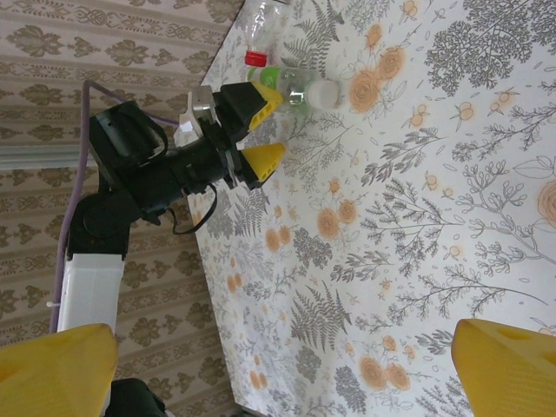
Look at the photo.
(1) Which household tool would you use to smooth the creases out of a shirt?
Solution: An iron
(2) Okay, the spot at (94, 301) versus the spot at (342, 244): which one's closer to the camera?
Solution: The spot at (94, 301)
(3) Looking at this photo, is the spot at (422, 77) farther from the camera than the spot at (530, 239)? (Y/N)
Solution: Y
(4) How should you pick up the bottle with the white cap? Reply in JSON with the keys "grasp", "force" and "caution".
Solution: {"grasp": "close the fingers across the body of the bottle", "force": "gentle", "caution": "avoid crushing the thin sides and don't hit the other arm nearby"}
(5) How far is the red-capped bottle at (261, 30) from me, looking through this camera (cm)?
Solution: 52.1 cm
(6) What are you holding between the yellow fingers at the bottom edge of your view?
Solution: Nothing
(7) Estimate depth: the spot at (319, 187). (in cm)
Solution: 45.9 cm
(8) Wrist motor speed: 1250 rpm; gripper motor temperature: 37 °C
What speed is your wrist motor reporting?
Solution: Your wrist motor is reporting 1250 rpm.
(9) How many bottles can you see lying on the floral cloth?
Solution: Two bottles
